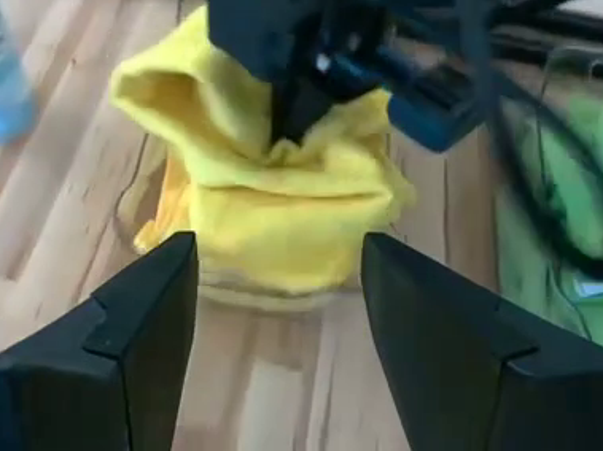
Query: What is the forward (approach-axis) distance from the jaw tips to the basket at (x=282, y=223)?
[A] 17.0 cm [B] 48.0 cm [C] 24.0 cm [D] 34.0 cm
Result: [A] 17.0 cm
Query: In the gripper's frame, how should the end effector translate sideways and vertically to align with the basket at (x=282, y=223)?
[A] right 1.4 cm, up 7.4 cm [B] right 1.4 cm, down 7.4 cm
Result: [B] right 1.4 cm, down 7.4 cm
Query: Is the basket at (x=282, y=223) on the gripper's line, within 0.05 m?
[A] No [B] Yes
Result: [A] No
